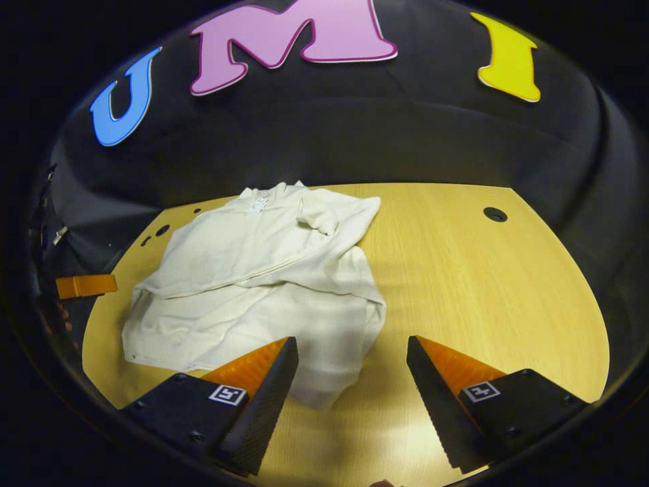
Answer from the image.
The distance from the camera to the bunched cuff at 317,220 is 35.2cm.
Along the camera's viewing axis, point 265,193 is 54.0cm out.
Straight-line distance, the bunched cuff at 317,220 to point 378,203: 14.1cm.
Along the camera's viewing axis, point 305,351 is 21.3cm out.
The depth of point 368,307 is 25.5cm.
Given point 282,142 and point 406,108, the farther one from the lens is point 282,142.
